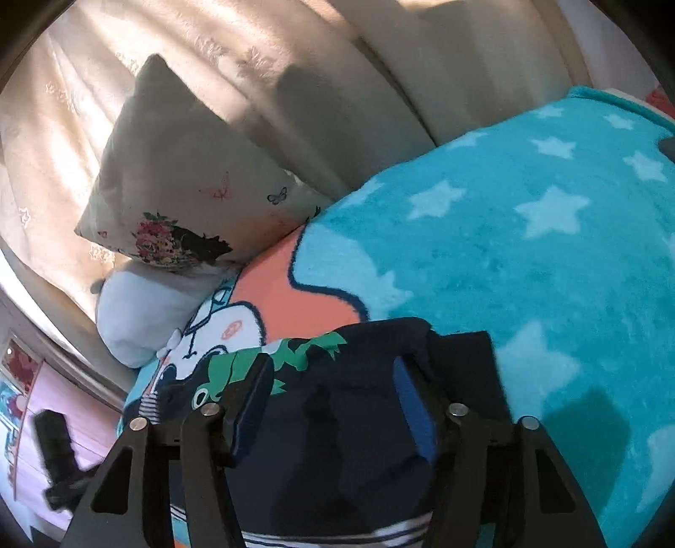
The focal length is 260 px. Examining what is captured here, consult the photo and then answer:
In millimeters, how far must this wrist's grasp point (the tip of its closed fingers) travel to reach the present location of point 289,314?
118

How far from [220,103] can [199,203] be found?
0.439 feet

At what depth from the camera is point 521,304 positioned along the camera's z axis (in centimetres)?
10.8

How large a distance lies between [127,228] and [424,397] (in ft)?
1.290

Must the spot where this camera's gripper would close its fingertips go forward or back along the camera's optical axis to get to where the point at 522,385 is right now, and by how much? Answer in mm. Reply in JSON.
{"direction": "back", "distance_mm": 44}

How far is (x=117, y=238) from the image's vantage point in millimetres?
290

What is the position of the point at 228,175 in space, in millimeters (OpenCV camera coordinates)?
(-121, -130, 260)

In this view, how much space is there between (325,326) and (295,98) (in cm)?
26.6

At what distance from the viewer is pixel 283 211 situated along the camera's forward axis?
1.058 ft

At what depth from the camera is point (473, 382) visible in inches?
3.98

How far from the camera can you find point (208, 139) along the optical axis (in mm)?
221

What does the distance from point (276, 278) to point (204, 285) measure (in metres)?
0.186

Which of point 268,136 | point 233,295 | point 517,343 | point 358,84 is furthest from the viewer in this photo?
point 233,295

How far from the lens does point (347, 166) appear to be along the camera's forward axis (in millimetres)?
313

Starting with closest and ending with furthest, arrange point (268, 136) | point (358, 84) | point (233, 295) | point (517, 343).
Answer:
point (517, 343) < point (358, 84) < point (268, 136) < point (233, 295)

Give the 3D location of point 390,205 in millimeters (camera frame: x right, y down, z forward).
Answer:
(54, -83, 243)

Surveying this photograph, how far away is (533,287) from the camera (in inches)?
4.23

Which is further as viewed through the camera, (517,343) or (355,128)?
(355,128)

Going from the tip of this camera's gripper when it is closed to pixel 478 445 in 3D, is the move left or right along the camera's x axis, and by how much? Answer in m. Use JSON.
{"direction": "right", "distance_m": 0.040}

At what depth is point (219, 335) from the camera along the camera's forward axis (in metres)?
0.305

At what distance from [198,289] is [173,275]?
55mm

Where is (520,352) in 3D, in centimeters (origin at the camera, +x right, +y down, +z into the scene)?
(8.4, 2.8, 9.5)

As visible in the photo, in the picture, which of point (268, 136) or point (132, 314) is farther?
point (132, 314)

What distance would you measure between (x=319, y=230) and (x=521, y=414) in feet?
0.874

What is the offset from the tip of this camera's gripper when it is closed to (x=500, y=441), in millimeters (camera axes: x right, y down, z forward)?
(51, 11, -70)

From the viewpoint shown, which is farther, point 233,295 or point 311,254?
point 233,295

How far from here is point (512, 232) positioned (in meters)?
0.136
